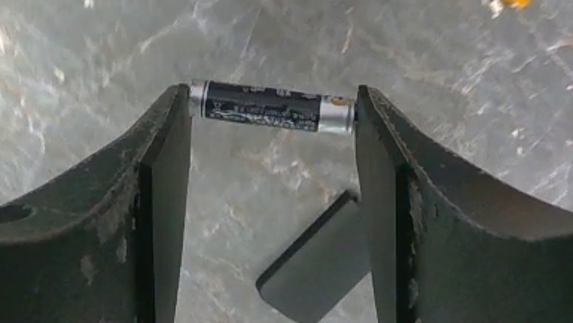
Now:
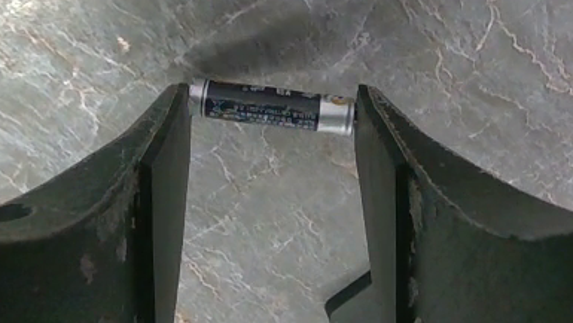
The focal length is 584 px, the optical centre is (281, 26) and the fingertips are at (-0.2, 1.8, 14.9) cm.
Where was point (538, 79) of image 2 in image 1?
[397, 71]
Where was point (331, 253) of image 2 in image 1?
[253, 236]
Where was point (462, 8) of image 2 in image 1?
[325, 20]
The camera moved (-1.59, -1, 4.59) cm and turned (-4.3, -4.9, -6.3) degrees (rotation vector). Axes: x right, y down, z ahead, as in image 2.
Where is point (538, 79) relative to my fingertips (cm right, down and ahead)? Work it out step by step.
In image 1: (397, 71)
Lens distortion: small
Without the rotation = (397, 71) rotated by (4.3, 4.9, 6.3) degrees = (446, 43)
Parallax in x = 446 - 538 = -92 px
Pixels from centre = 446 - 281 = 165 px
Depth = (focal length * move right - pixels from centre * move ahead) / parallax = (584 * (-1.59) - 165 * 4.59) / (-92) = (-928.56 - 757.35) / (-92) = -1685.91 / (-92) = 18.3 cm
Right of the camera = (x - centre x) * depth / focal length = (538 - 281) * 18.3 / 584 = 8.1 cm
Down from the camera = (y - centre y) * depth / focal length = (79 - 26) * 18.3 / 584 = 1.7 cm
From the fingertips = (right, down, depth) - fingertips = (8.1, 1.7, 18.3) - (-0.2, 1.8, 14.9) = (8.3, -0.1, 3.4) cm
Between the fingers? no
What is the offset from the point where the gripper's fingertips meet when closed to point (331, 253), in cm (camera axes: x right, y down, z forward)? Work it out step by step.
In image 1: (253, 236)
Lens distortion: small
Without the rotation = (253, 236) rotated by (4.3, 4.9, 6.3) degrees = (283, 186)
Parallax in y = 186 - 253 = -67 px
Pixels from centre = 186 - 26 = 160 px
Depth = (focal length * move down - pixels from centre * move ahead) / parallax = (584 * (-1) - 160 * 4.59) / (-67) = (-584 - 734.4) / (-67) = -1318.4 / (-67) = 19.7 cm
Right of the camera = (x - centre x) * depth / focal length = (331 - 281) * 19.7 / 584 = 1.7 cm
Down from the camera = (y - centre y) * depth / focal length = (253 - 26) * 19.7 / 584 = 7.7 cm
From the fingertips = (right, down, depth) - fingertips = (1.7, 7.7, 19.7) - (-0.2, 1.8, 14.9) = (1.9, 5.9, 4.8) cm
Between the fingers? no
